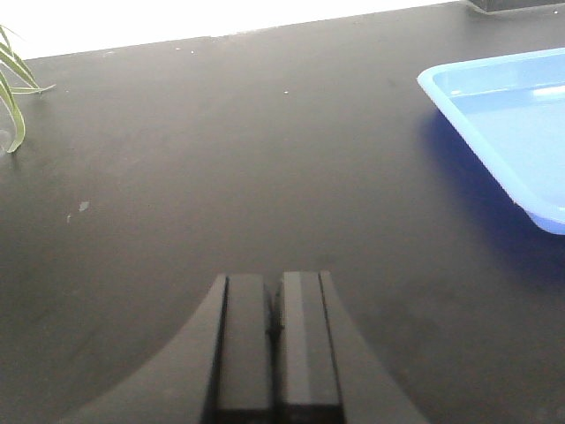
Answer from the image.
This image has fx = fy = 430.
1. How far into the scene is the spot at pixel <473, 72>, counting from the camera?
~451 mm
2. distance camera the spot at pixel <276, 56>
~636 mm
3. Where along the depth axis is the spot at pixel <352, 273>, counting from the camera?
~281 mm
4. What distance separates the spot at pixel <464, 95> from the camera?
~457 mm
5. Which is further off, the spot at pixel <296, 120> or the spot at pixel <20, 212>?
the spot at pixel <296, 120>
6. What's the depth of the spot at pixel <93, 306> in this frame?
~287 mm
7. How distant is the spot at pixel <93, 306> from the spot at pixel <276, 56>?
~461 mm
